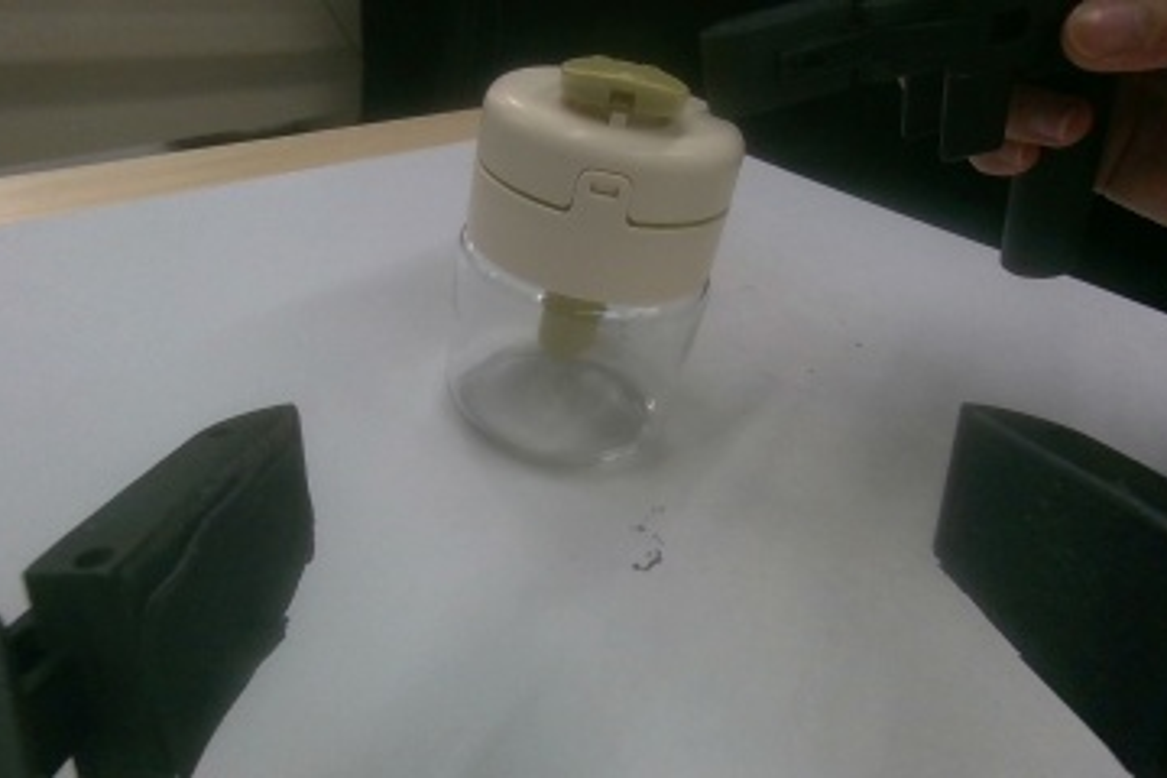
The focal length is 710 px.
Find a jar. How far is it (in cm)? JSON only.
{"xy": [604, 153], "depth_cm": 18.1}
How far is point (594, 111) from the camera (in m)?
0.187
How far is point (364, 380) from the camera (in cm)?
26.9
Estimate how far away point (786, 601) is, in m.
0.218
